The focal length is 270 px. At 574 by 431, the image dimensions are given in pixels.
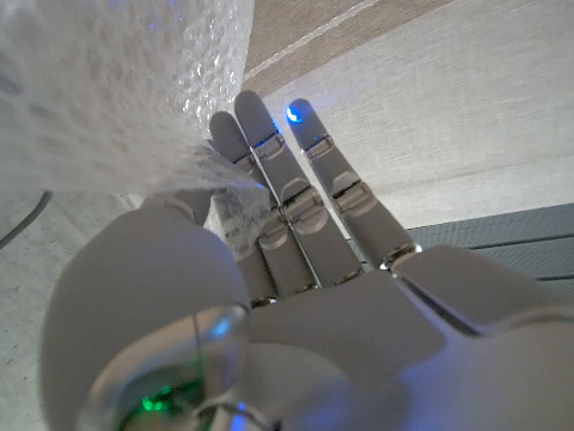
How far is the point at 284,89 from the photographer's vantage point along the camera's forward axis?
0.59 meters

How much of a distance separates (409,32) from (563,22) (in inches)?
10.07

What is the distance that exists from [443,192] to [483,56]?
288 mm

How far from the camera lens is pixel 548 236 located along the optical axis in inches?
33.49

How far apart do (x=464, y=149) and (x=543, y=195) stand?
0.26m

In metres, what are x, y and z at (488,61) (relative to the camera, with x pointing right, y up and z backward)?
(0.382, 0.271, -0.575)

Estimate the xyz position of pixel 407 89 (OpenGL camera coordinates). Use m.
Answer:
(0.244, 0.240, -0.596)

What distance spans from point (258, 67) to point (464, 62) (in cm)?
40.3

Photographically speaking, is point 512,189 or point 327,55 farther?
point 512,189

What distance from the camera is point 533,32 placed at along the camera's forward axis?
553mm

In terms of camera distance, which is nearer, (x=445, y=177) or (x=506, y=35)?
(x=506, y=35)

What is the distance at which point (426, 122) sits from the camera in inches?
25.12

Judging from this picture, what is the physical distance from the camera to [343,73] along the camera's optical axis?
0.58m

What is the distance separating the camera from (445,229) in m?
0.84

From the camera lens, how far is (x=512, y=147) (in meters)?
0.68

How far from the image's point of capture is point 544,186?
2.426 ft

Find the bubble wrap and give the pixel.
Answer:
[81,83]
